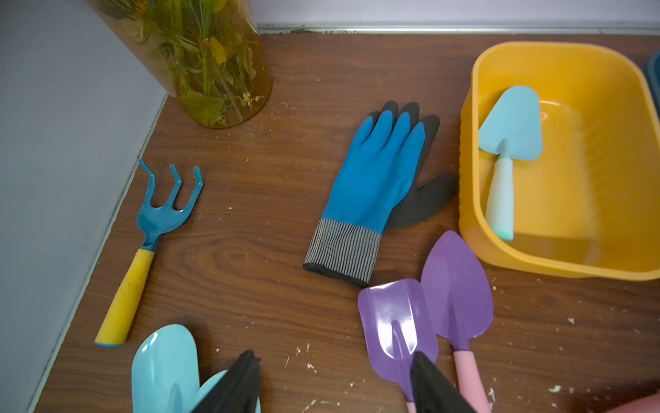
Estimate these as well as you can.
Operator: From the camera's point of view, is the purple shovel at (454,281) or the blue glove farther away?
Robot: blue glove
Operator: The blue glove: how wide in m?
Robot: 0.081
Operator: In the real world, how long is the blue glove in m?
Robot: 0.232
